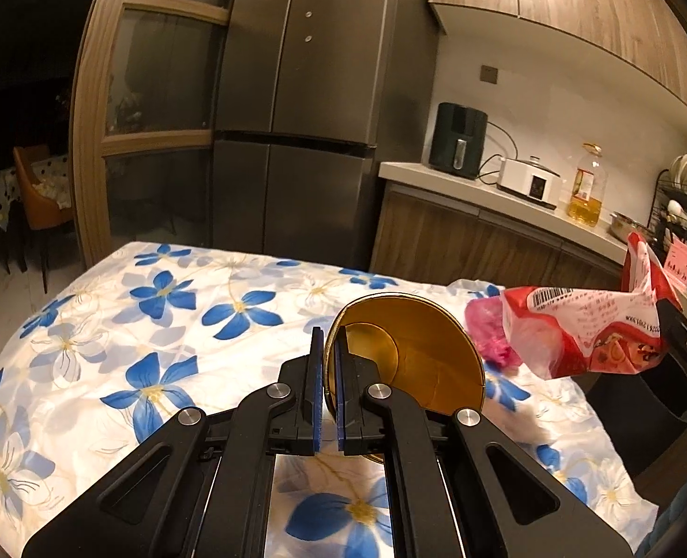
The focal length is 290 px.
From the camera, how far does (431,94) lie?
3.713 feet

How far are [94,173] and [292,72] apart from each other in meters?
0.762

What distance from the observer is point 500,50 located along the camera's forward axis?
2.865 feet

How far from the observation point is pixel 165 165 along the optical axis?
92.9cm

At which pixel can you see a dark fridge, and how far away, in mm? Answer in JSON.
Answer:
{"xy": [295, 108], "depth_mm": 782}

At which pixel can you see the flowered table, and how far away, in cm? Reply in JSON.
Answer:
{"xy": [145, 342], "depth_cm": 23.7}

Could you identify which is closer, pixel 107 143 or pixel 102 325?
pixel 102 325

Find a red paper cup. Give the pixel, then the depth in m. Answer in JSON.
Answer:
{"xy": [417, 356], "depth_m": 0.127}

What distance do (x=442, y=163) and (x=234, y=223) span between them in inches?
34.52

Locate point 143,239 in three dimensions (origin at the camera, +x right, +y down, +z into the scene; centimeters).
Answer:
(-82.9, -15.5, 96.9)

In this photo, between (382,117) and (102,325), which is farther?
(382,117)

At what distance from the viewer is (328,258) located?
0.940 metres

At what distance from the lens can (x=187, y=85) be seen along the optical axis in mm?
856

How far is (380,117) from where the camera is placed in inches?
29.18

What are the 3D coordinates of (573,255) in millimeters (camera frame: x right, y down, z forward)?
(706, -60, 662)

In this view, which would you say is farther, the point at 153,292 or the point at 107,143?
the point at 107,143

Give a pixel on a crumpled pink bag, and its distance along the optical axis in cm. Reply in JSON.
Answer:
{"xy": [487, 338], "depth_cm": 32.9}

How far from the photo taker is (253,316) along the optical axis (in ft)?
1.059

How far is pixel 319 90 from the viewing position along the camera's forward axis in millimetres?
724

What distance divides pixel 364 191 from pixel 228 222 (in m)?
0.619

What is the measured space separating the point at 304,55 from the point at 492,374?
0.954 metres
